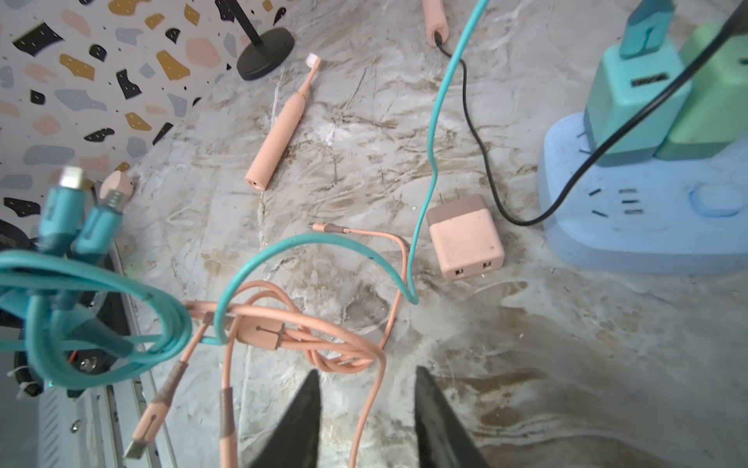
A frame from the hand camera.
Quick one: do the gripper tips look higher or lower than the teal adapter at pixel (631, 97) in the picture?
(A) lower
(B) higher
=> A
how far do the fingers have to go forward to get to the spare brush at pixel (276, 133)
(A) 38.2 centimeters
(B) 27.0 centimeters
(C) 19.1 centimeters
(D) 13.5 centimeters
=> B
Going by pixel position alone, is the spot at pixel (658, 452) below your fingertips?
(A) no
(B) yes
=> B
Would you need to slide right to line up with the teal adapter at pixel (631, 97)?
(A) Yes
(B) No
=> A
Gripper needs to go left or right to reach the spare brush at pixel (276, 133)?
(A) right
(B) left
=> B
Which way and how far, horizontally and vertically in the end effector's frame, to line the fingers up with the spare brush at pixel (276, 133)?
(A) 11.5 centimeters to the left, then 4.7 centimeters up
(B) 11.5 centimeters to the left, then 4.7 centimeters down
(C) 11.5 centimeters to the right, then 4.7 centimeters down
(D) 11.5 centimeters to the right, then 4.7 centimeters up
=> A
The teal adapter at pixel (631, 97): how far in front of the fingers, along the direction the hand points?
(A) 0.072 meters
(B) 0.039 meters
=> A
